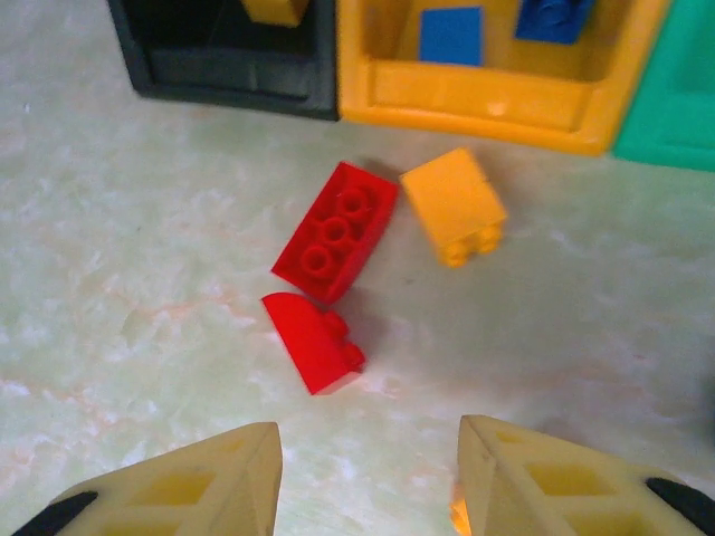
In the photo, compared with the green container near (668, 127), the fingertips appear lower.
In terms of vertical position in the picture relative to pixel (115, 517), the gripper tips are further up.
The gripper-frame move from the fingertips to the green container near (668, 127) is 11.9 centimetres to the right, 5.2 centimetres up and 10.7 centimetres forward.
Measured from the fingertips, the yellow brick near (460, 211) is 11.7 centimetres away.
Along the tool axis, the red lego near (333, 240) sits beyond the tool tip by 12.6 centimetres.
